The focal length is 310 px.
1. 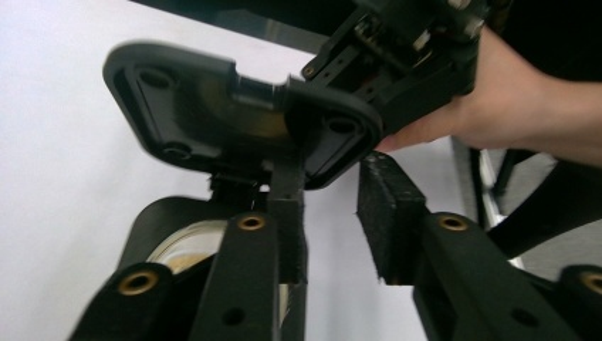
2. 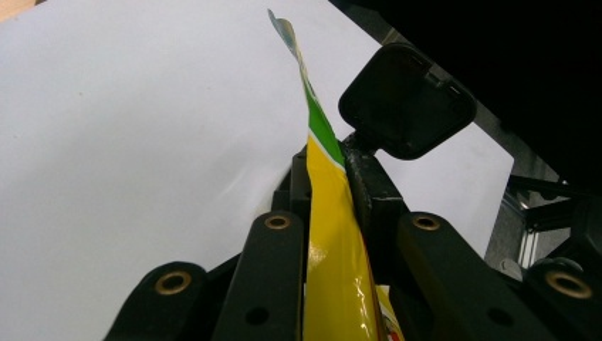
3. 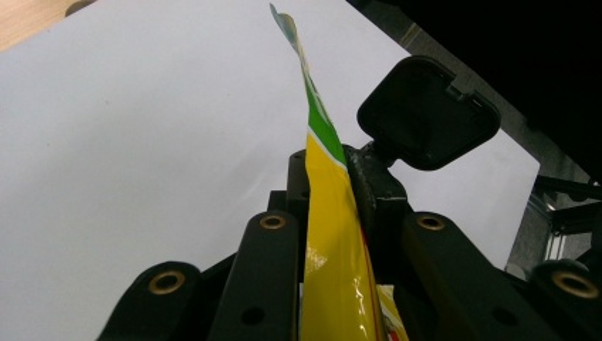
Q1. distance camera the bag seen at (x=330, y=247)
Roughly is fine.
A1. approximately 8cm

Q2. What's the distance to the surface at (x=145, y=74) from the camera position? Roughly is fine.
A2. approximately 29cm

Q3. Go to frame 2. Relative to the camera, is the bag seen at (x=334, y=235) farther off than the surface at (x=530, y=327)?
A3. yes

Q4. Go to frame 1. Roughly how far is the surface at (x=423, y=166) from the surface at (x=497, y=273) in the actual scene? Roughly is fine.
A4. approximately 25cm

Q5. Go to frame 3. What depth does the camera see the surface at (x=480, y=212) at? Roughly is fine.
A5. approximately 35cm

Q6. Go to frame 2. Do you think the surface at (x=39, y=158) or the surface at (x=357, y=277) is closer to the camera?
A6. the surface at (x=357, y=277)

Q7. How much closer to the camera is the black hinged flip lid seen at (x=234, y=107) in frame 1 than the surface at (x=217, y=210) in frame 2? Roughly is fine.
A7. 19cm

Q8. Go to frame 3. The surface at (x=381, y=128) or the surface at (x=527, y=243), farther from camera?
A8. the surface at (x=527, y=243)

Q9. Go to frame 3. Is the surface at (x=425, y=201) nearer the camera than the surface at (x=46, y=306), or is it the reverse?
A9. the surface at (x=46, y=306)

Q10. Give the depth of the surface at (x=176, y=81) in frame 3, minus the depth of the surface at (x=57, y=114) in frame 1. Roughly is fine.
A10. 7cm

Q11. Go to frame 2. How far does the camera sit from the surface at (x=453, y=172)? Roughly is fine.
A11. approximately 38cm

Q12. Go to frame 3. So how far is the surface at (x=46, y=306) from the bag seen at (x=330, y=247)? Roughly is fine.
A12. approximately 24cm

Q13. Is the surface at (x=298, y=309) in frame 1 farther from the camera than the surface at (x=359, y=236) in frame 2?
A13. yes

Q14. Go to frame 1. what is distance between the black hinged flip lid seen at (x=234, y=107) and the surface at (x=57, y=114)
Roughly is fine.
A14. approximately 22cm

